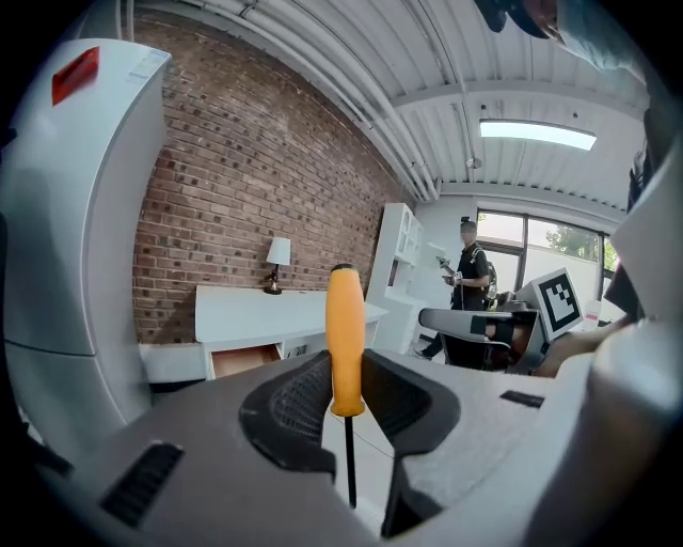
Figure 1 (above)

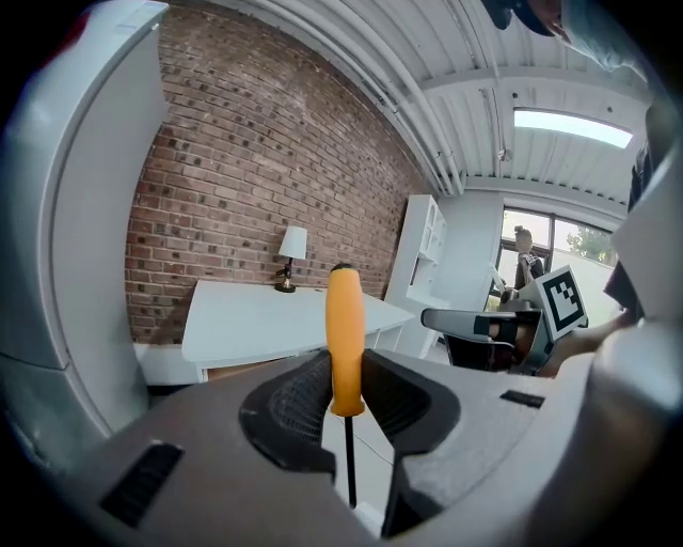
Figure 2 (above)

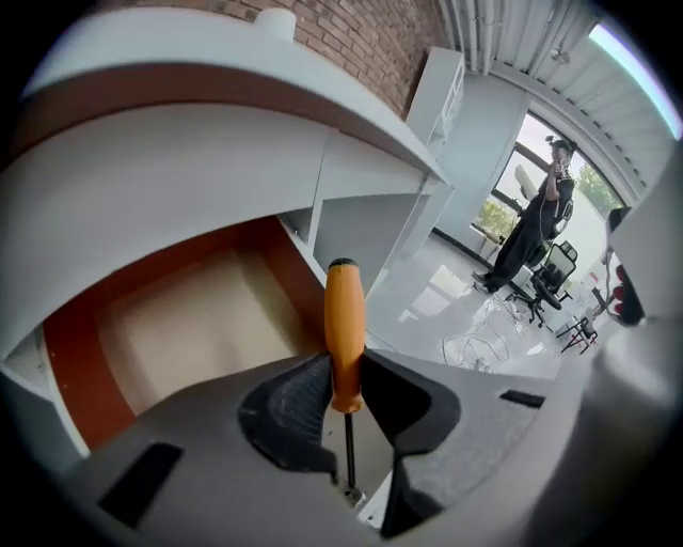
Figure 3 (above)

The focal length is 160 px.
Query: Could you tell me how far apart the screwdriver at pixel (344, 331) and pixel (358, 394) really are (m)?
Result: 0.05 m
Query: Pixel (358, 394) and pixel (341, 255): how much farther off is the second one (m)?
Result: 0.80 m
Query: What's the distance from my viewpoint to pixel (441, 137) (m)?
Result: 1.36 m
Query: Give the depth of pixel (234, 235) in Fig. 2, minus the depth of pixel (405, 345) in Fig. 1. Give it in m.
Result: -1.08 m
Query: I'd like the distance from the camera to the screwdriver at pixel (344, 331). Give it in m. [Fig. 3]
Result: 0.10 m
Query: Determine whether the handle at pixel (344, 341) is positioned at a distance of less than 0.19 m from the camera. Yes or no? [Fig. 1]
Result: yes
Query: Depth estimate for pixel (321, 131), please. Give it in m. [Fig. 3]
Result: 0.11 m
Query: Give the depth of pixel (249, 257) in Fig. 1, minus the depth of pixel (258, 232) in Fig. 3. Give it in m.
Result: 0.78 m
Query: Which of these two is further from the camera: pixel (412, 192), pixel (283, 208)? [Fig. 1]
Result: pixel (412, 192)
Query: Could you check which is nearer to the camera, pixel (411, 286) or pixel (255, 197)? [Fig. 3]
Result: pixel (255, 197)
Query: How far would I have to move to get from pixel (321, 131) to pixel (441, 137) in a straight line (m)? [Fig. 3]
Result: 2.23 m
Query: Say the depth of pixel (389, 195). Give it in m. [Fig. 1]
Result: 2.17 m
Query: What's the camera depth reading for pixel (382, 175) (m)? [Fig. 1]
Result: 1.97 m
